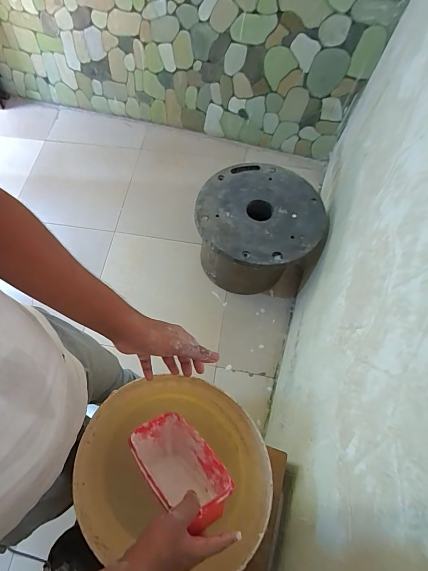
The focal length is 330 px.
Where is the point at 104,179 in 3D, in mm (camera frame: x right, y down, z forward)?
(-663, -609, 1879)

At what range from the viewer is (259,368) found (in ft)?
4.59

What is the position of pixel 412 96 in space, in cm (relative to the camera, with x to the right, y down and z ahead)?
(50.8, -49.9, 105.1)

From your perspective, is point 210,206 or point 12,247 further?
point 210,206

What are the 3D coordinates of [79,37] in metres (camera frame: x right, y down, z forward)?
(-0.723, -1.283, 1.714)

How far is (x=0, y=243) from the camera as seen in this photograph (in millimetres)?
315

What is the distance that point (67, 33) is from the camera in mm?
1697

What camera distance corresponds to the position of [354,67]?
1676 millimetres

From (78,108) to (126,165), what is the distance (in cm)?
61.1

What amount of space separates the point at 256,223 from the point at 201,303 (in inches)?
17.31

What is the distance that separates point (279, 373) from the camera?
1408 millimetres

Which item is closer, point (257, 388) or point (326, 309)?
point (326, 309)

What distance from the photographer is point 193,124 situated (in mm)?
2049

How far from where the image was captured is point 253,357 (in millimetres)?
1428

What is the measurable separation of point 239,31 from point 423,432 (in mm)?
1766

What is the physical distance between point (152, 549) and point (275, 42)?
6.309 feet

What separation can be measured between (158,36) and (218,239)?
1.15 m

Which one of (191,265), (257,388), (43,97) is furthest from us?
(43,97)

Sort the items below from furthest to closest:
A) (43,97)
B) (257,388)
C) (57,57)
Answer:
(43,97) > (57,57) > (257,388)

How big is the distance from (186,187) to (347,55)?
876 millimetres

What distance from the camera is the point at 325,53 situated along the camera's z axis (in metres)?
1.68

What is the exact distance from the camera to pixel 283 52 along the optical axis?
1670 mm

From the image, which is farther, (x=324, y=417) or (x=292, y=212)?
(x=292, y=212)
